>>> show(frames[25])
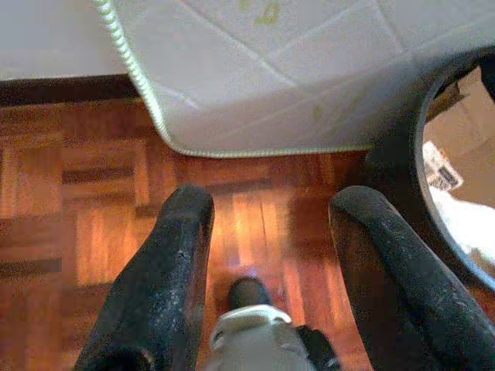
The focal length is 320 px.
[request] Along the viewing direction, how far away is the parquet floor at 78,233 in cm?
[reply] Roughly 55.1 centimetres.
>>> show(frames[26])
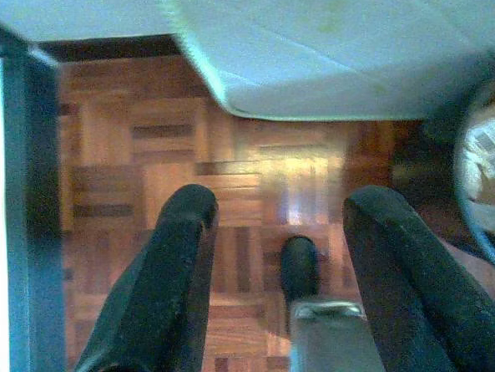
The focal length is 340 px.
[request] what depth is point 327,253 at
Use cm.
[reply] Roughly 63.8 centimetres.
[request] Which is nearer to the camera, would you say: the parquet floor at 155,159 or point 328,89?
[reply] Point 328,89.
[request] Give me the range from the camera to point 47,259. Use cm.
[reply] Roughly 63.5 centimetres.
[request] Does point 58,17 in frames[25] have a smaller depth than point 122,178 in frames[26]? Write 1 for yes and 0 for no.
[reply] 1
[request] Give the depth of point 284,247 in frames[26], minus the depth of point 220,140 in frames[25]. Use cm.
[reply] 11.9 centimetres.
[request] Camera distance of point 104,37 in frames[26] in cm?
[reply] Roughly 59.6 centimetres.
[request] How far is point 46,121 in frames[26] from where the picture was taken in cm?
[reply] Roughly 65.5 centimetres.
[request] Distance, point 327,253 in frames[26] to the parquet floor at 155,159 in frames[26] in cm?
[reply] Roughly 37.3 centimetres.
